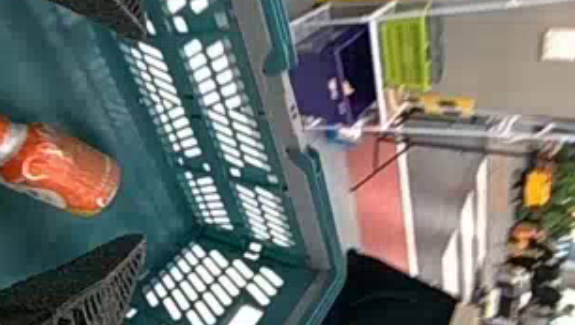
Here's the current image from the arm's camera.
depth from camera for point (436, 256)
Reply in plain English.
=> Somewhere near 4.72 metres.
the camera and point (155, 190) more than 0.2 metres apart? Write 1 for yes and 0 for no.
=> 1
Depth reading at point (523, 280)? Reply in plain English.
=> 7.05 metres.
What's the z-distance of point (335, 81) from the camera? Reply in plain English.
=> Its depth is about 1.75 metres.
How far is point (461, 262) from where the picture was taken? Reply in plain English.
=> 5.59 metres or so.
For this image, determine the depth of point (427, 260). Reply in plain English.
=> Looks like 4.48 metres.
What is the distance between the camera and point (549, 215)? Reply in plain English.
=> Roughly 6.58 metres.
